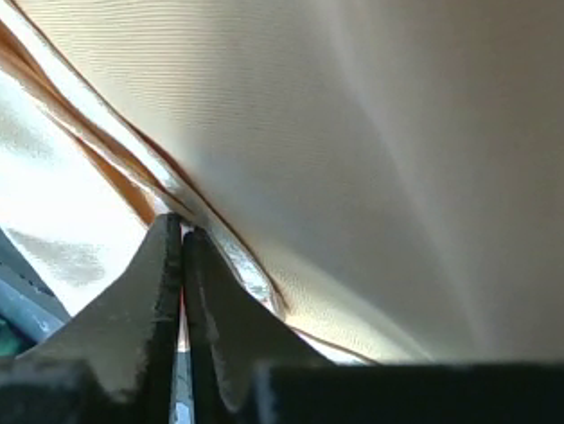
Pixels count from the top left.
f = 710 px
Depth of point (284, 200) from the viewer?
11.7 centimetres
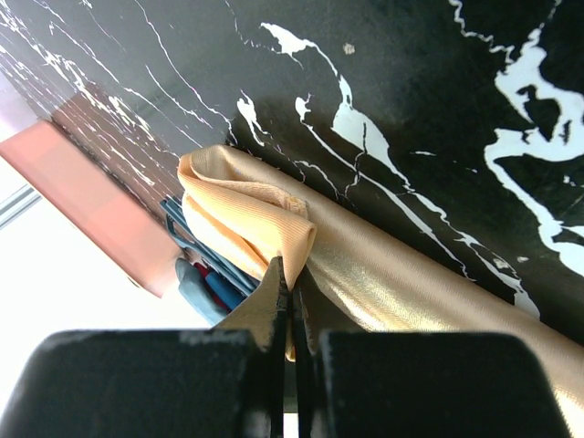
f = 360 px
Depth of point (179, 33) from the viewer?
11.8 centimetres
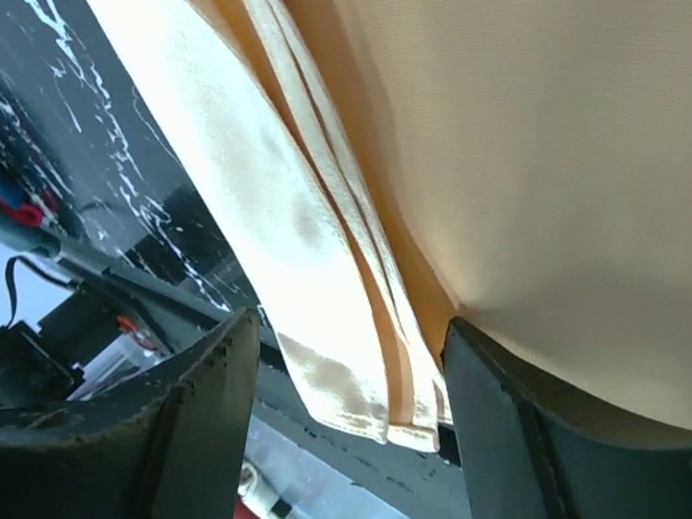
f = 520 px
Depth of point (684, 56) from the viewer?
7.1 centimetres
